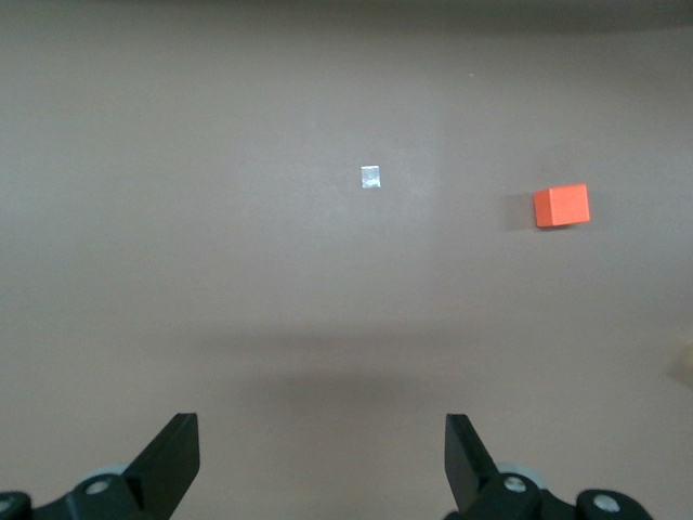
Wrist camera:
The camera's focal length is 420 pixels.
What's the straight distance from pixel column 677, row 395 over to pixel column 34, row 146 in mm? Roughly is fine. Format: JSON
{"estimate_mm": 977}
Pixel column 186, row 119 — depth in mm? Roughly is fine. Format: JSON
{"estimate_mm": 576}
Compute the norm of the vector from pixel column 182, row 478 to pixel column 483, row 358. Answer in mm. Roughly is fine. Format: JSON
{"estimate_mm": 526}
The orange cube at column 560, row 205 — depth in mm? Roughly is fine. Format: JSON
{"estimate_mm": 541}
